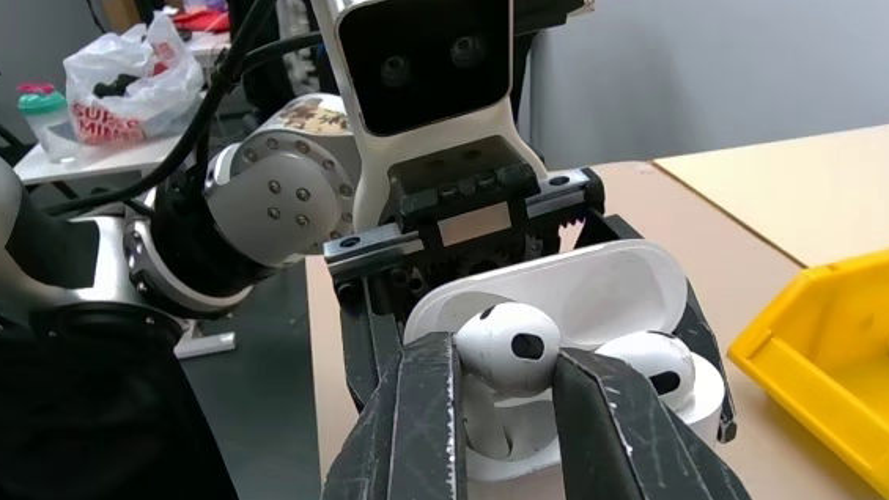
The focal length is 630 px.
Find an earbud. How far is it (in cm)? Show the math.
Pixel: (660, 356)
Edge pixels: (624, 335), (692, 386)
Apparent size = √((692 - 624)² + (386 - 335)²) = 85 px
Physical size ≈ 1.4 cm
Distance = focal length × physical size / apparent size = 630 × 1.4 / 85 = 10.4 cm
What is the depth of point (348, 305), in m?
0.152
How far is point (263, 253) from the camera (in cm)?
26.9
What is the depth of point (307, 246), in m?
0.265
